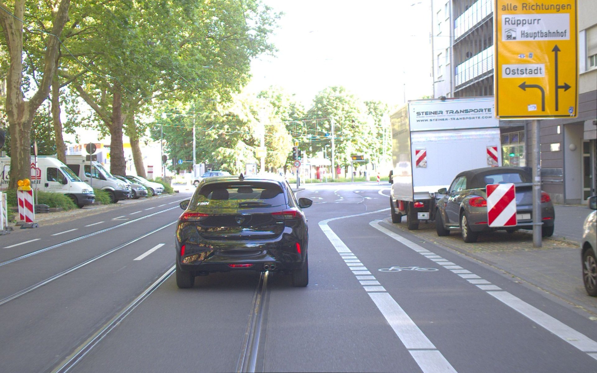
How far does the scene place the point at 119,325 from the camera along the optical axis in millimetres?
10869

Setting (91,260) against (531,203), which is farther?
(531,203)

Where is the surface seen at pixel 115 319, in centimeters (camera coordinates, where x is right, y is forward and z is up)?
(-189, 1113, -142)

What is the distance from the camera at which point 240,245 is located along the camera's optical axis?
1273 centimetres

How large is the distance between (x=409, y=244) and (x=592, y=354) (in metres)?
12.4

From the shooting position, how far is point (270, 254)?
41.0 feet

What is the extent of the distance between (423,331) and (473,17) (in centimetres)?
5161

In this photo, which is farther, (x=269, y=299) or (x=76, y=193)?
(x=76, y=193)

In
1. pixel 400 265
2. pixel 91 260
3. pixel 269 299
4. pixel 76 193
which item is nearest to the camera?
pixel 269 299

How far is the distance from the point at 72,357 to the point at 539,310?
5152 millimetres

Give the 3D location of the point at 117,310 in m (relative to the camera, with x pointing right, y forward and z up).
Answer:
(-1.98, 11.76, -1.40)

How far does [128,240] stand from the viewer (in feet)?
78.3

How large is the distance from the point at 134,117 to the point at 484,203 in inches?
2108

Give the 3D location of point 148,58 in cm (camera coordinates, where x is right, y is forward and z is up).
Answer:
(-724, 5203, 602)

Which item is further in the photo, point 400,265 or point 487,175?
point 487,175

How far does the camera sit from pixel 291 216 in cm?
1287

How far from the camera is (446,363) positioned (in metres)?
8.46

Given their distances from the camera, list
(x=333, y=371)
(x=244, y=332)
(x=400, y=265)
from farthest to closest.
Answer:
1. (x=400, y=265)
2. (x=244, y=332)
3. (x=333, y=371)

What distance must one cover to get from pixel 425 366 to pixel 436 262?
29.8ft

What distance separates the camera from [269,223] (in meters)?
12.7

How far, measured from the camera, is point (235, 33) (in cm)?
7300

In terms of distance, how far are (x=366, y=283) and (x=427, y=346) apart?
498 centimetres

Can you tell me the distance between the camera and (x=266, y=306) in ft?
39.8
